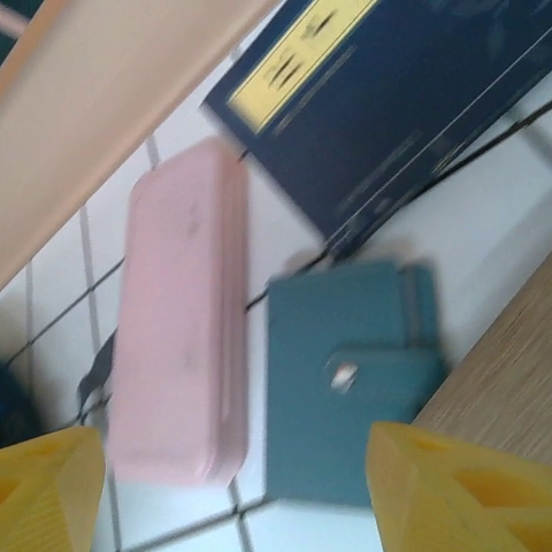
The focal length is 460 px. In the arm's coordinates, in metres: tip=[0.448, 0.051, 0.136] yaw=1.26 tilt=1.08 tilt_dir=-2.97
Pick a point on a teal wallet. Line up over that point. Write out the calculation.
Teal wallet: at (351, 380)
Where the gripper would land: (439, 466)
Offset right in the image ≈ -0.024 m
Offset up in the image ≈ 0.034 m
Image right, in the arm's axes = (cos(yaw), sin(yaw)) = (cos(1.26), sin(1.26)) = (0.306, 0.952)
Image up, in the arm's axes = (-sin(yaw), cos(yaw)) = (-0.952, 0.306)
Move = offset right · image right + offset up · image up = -0.024 · (0.306, 0.952) + 0.034 · (-0.952, 0.306) = (-0.040, -0.012) m
Target = tip + move = (0.448, 0.051) + (-0.040, -0.012) = (0.408, 0.039) m
Length of the move = √((-0.040)² + (-0.012)²) = 0.042 m
Lined up already (within 0.02 m)? 0.042 ≥ 0.02, so no
